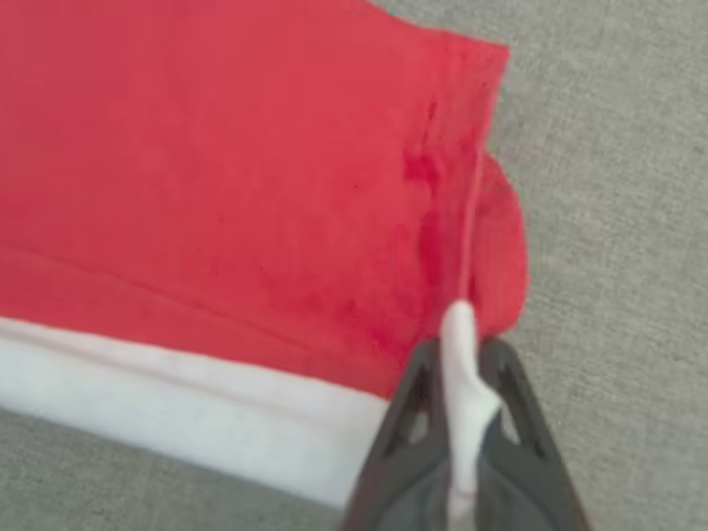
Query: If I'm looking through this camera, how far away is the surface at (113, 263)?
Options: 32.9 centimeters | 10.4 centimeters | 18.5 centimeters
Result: 18.5 centimeters
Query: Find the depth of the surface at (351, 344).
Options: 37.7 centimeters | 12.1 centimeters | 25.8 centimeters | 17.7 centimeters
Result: 17.7 centimeters
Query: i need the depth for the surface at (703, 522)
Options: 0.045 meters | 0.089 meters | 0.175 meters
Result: 0.175 meters
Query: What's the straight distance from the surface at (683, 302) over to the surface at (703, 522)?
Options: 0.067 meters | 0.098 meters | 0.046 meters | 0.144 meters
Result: 0.067 meters
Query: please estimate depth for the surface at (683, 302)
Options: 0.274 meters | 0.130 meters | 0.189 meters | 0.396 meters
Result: 0.189 meters
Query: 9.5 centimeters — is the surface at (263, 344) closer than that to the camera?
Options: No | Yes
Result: No
